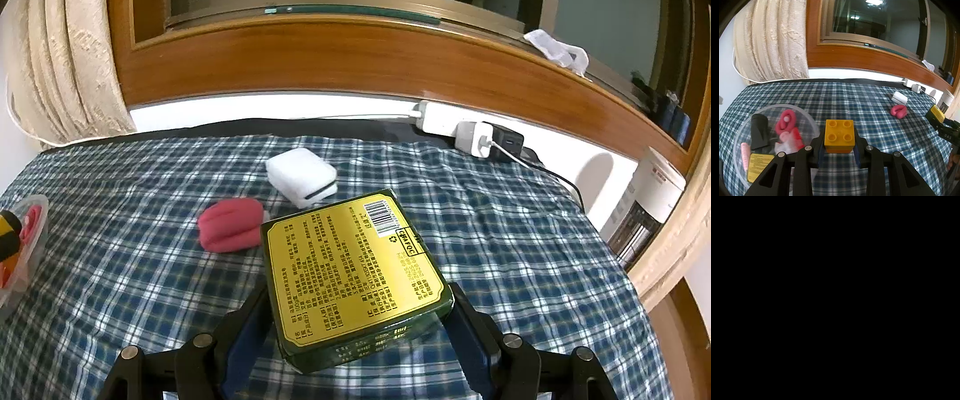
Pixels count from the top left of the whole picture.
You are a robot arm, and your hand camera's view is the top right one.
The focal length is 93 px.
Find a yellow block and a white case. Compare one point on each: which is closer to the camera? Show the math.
Yellow block: at (839, 134), depth ≈ 9.3 cm
White case: at (899, 98), depth ≈ 29.2 cm
Compare the depths: 9.3 < 29.2
Closer to the camera: yellow block
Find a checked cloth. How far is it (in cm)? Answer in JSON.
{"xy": [847, 98], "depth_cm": 30.5}
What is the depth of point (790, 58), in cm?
31.5
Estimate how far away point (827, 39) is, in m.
0.368
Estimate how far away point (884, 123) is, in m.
0.231
